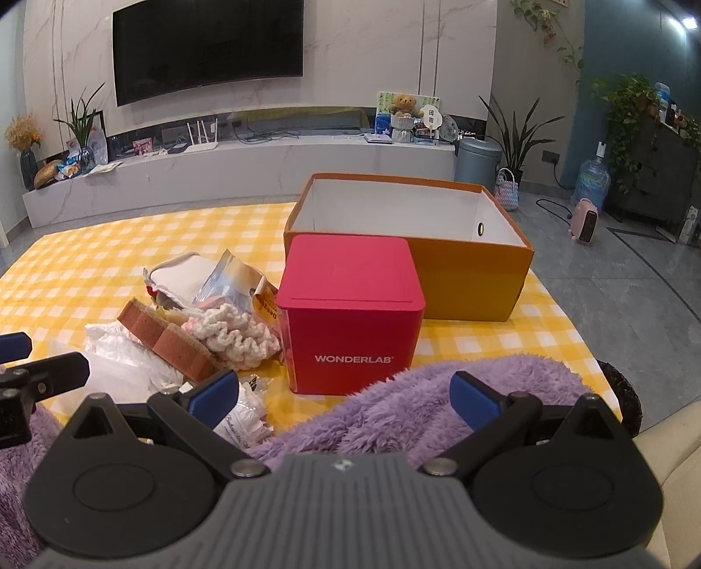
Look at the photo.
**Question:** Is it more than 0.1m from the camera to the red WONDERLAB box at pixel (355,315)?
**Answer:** yep

